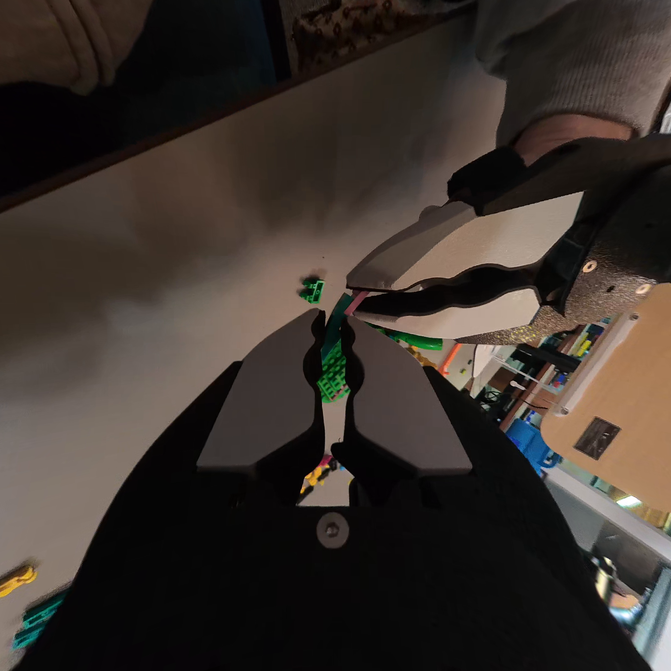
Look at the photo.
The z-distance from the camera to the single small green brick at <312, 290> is 0.185 meters.
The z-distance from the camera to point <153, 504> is 0.058 meters.
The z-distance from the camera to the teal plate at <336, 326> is 0.129 meters.
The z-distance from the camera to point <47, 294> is 0.102 meters.
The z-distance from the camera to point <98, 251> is 0.106 meters.
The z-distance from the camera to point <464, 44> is 0.177 meters.
